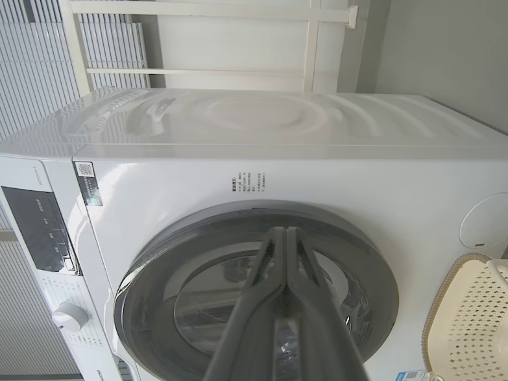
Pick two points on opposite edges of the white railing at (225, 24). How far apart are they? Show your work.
Physical size ≈ 90.3 cm
Edge pixels: (63, 24), (355, 24)
Apparent size = 355 − 63 = 292 px
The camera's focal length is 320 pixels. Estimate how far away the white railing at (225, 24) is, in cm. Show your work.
Depth = focal length × physical size / apparent size = 320 × 90.3 / 292 = 99.0 cm
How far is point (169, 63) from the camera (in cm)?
110.4
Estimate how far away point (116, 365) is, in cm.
61.4
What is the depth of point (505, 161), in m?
0.441
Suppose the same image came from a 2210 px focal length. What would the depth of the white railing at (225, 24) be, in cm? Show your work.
Depth = focal length × physical size / apparent size = 2210 × 90.3 / 292 = 683.4 cm
